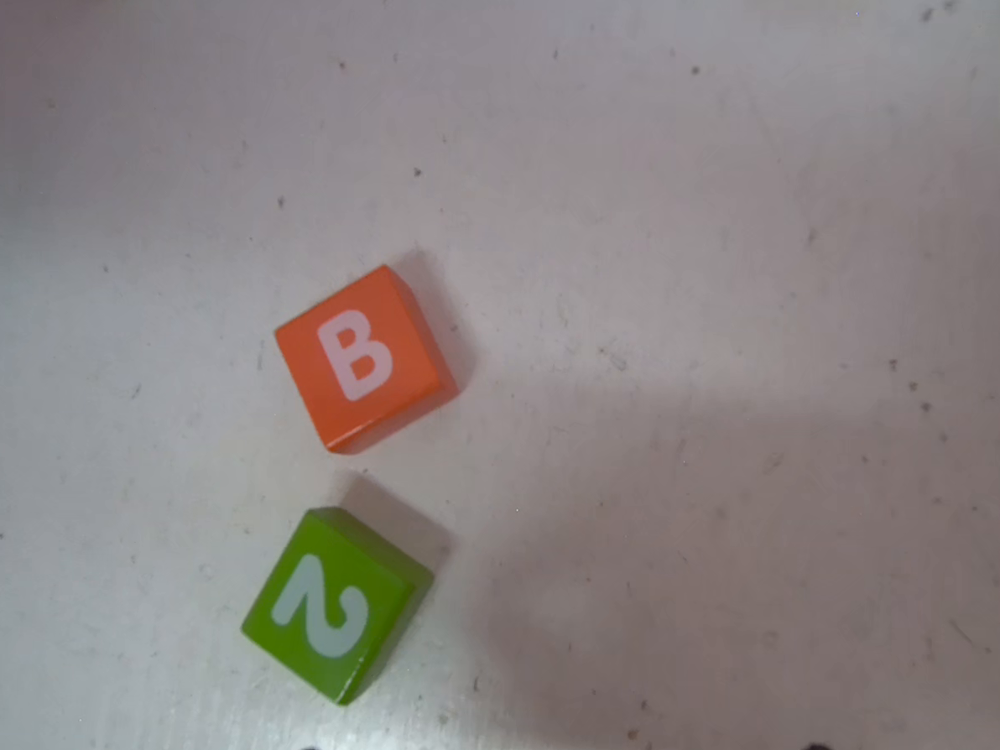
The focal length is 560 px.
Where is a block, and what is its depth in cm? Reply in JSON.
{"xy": [363, 356], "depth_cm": 13.1}
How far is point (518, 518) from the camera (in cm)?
14.1
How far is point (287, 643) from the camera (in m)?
0.128
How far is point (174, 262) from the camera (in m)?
0.150
